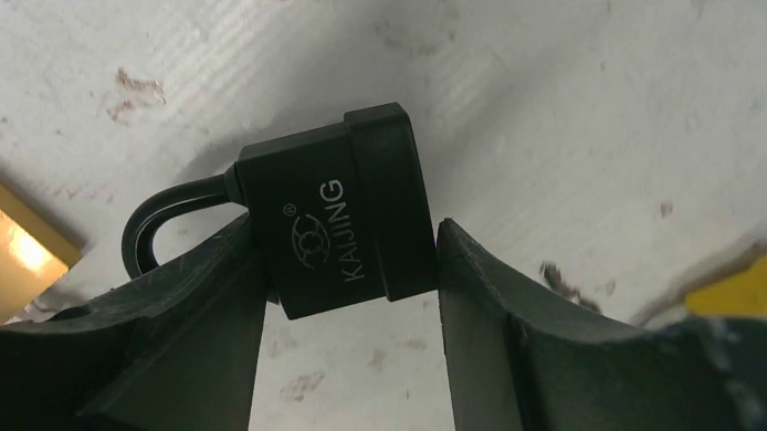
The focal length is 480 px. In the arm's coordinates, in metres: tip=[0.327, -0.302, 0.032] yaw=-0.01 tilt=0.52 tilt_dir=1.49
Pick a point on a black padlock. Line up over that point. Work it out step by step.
Black padlock: pixel (338, 205)
Going straight down, the gripper lands at: (351, 225)
Offset right in the picture ≈ -0.003 m
Offset up in the picture ≈ 0.015 m
Picture right, in the arm's axes = (cos(yaw), sin(yaw)) = (cos(-0.01), sin(-0.01)) = (1.000, -0.010)
Picture up, in the arm's axes = (-sin(yaw), cos(yaw)) = (0.010, 1.000)
Move = offset right · picture right + offset up · picture up = -0.003 · (1.000, -0.010) + 0.015 · (0.010, 1.000) = (-0.003, 0.015) m
New position = tip + move = (0.327, -0.302) + (-0.003, 0.015) = (0.324, -0.287) m
Length of the move = √((-0.003)² + 0.015²) = 0.015 m
Already lined up (within 0.02 m)? 0.015 < 0.02, so yes
